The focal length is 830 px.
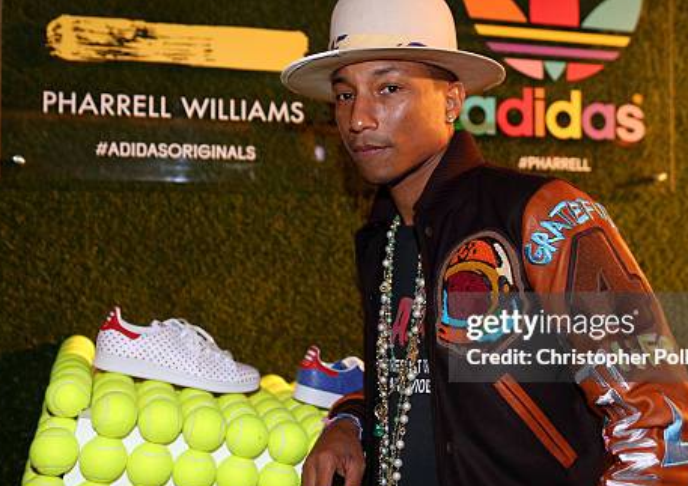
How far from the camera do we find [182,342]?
7.52 feet

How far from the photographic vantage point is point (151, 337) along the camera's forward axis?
2236 mm

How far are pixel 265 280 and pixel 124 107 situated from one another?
2.71 ft

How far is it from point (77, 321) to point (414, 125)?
5.98 feet

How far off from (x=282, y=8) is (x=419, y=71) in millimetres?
1624

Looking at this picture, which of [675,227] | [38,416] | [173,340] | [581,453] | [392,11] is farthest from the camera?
[675,227]

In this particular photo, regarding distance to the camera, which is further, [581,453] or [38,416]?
[38,416]

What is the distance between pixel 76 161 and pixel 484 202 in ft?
6.24

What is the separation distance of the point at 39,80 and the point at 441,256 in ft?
6.49

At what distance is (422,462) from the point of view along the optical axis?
64.6 inches

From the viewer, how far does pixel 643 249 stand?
3537 millimetres

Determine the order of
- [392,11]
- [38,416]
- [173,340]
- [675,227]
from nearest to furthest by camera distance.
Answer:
[392,11] < [173,340] < [38,416] < [675,227]

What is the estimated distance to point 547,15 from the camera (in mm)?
3392

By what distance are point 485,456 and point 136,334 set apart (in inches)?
44.2

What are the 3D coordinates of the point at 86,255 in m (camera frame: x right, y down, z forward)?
(-0.93, 0.04, 3.04)

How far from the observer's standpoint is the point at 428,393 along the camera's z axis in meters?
1.66

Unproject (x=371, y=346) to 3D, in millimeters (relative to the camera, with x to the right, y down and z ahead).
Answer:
(60, 229, 1840)

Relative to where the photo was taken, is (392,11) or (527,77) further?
(527,77)

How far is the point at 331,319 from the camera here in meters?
3.27

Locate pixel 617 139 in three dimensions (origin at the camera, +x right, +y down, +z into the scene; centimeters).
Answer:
(115, -43, 344)

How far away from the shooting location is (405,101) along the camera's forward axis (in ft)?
5.51

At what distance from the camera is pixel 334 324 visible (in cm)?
327

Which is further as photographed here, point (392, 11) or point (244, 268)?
point (244, 268)
